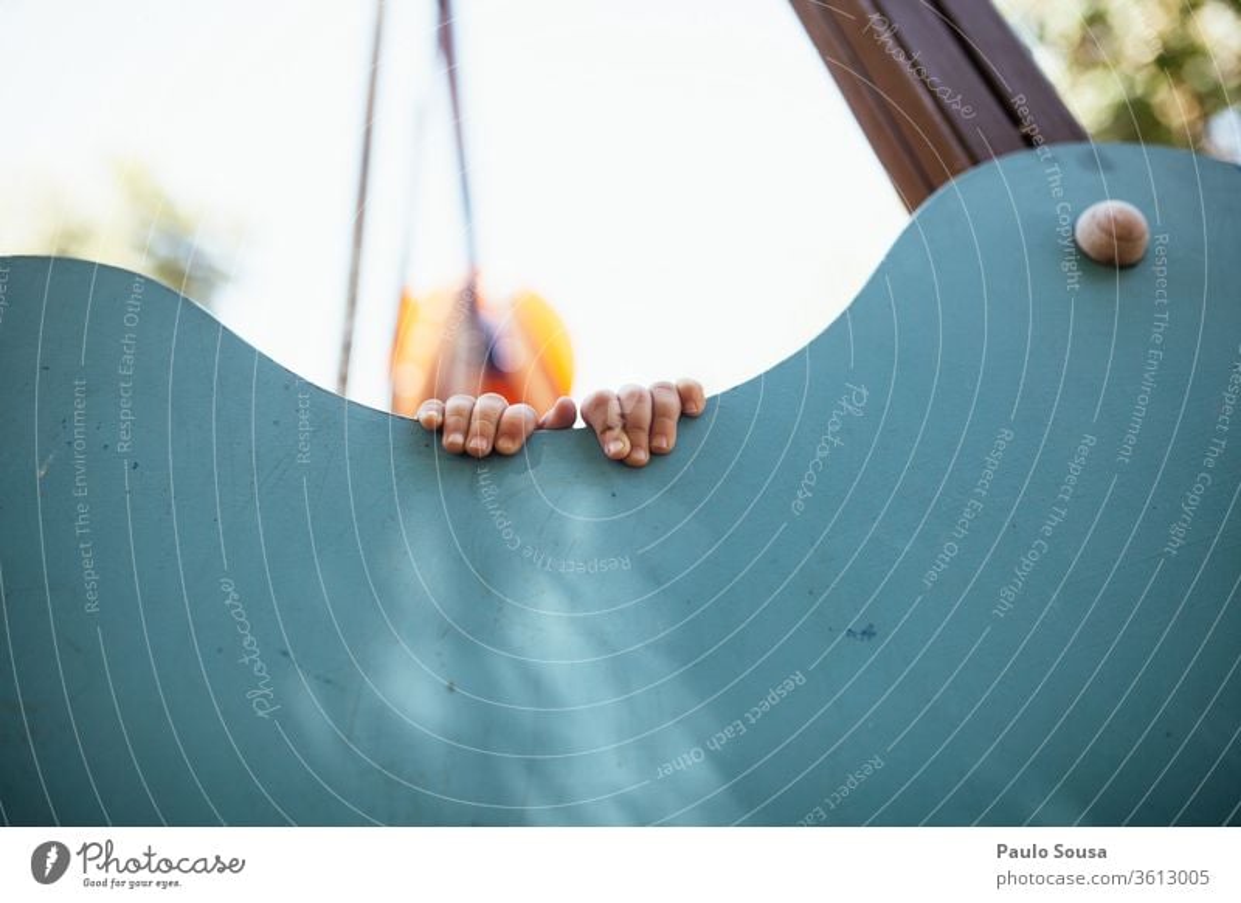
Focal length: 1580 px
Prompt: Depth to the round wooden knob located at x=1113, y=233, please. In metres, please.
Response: 0.938 metres

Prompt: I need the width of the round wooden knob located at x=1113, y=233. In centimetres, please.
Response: 4.3 centimetres

